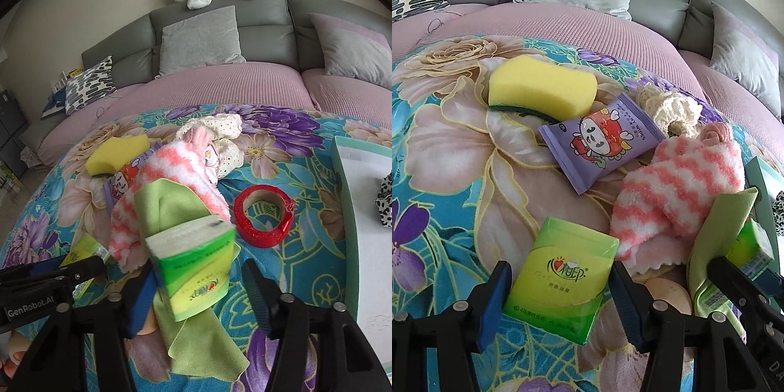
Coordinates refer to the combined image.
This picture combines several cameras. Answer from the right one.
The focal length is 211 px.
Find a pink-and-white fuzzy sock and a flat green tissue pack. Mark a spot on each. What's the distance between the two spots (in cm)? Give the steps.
Pink-and-white fuzzy sock: at (679, 192), depth: about 11.5 cm
Flat green tissue pack: at (566, 278), depth: about 10.4 cm
Offset across the image: about 8.4 cm
Depth offset = 11.5 - 10.4 = 1.1 cm
Total distance = sqrt(offset across the image^2 + depth offset^2) = sqrt(8.4^2 + 1.1^2) = 8.5 cm
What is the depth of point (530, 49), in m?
0.244
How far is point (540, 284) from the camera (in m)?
0.102
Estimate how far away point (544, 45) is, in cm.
25.9
